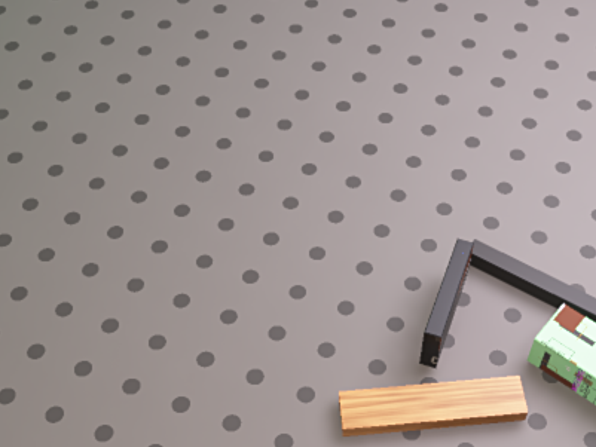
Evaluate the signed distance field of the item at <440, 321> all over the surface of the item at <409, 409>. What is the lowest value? ~0.02 m
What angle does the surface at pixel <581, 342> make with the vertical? ~90°
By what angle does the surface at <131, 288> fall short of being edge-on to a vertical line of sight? ~90°
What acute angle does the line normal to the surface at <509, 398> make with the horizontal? ~90°
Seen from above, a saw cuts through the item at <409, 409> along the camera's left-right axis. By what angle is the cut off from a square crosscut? ~88°
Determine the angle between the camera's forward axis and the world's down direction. ~39°
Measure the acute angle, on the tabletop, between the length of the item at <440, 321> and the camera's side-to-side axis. ~69°
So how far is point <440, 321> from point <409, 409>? ~0.07 m
